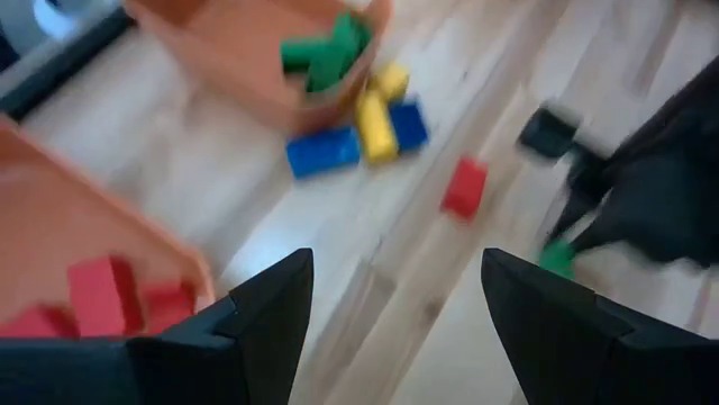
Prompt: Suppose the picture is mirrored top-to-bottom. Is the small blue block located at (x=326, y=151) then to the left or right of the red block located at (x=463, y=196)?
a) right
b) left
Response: b

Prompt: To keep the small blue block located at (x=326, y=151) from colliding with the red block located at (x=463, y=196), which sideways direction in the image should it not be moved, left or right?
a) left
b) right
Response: b

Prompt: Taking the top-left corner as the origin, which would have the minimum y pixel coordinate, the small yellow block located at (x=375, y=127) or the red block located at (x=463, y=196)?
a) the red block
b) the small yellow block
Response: b

